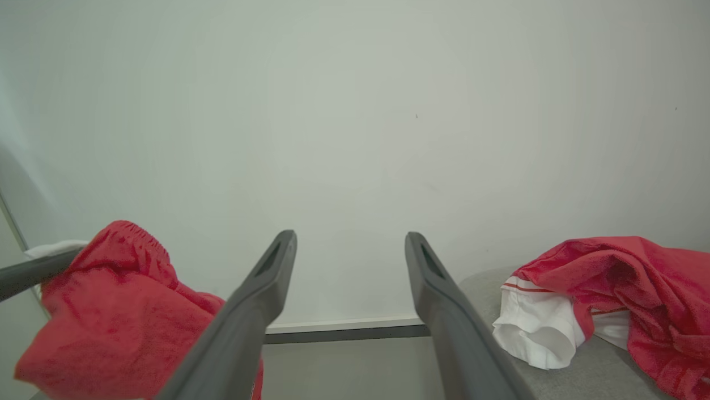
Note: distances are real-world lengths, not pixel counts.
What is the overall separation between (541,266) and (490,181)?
36.5 cm

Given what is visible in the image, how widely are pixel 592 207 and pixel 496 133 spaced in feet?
0.96

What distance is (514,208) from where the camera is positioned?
0.64m

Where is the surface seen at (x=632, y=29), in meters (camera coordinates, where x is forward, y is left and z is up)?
(0.526, -0.537, 0.331)

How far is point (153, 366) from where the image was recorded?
170mm

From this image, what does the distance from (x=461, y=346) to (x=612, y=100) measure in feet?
2.46

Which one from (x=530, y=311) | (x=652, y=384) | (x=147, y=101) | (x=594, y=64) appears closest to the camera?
(x=652, y=384)

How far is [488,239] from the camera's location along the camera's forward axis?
66.9cm

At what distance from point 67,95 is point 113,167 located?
197 mm

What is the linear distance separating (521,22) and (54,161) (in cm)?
117.3

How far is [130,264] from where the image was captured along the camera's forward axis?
0.650 feet

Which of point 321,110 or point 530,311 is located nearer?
point 530,311

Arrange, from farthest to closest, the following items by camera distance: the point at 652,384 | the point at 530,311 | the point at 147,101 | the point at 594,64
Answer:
the point at 147,101 > the point at 594,64 > the point at 530,311 > the point at 652,384

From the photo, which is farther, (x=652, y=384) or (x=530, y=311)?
(x=530, y=311)

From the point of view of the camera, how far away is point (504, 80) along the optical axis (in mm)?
576

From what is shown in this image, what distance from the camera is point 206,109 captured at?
647 mm

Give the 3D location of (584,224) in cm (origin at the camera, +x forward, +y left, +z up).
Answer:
(63.6, -54.0, -5.8)

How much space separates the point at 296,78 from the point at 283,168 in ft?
0.66

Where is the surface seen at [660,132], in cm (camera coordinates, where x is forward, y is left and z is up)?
(56.7, -64.8, 14.5)

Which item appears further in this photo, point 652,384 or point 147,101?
point 147,101

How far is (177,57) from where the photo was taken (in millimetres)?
621

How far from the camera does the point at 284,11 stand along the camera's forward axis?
578 millimetres

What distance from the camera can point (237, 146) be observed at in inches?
26.19
